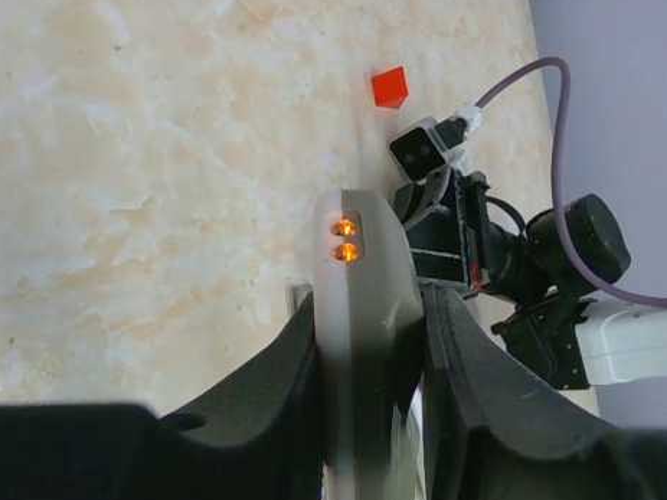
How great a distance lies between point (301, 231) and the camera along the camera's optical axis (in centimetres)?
43.6

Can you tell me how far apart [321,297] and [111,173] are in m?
0.249

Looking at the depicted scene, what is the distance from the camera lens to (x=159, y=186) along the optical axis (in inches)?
14.00

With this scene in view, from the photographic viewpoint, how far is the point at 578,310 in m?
0.489

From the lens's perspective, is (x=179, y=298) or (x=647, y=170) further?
(x=647, y=170)

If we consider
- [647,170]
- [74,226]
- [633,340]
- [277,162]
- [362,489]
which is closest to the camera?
[362,489]

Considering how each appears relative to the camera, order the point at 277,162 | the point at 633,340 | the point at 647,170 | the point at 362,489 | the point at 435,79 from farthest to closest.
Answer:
the point at 647,170
the point at 435,79
the point at 633,340
the point at 277,162
the point at 362,489

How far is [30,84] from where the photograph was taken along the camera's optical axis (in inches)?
12.19

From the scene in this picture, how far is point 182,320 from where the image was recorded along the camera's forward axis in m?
0.354

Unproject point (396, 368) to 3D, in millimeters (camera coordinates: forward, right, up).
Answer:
(119, 12, -22)

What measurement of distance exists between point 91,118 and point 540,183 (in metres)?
0.591

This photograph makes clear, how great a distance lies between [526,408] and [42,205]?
0.919 feet

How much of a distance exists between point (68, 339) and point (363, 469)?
0.744 ft

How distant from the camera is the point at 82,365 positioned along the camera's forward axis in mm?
309

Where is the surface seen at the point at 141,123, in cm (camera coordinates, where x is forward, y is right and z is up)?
(35.3, -10.6, 7.1)

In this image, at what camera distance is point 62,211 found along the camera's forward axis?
0.313m

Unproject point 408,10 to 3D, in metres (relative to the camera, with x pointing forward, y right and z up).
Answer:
(0.594, 0.074, 0.234)

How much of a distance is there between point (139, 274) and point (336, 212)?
23.4 cm

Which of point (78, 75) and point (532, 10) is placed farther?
point (532, 10)

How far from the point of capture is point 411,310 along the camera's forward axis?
0.122 m

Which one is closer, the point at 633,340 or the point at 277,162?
the point at 277,162

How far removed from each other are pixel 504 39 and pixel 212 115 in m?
0.508

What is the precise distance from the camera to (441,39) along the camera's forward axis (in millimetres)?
637
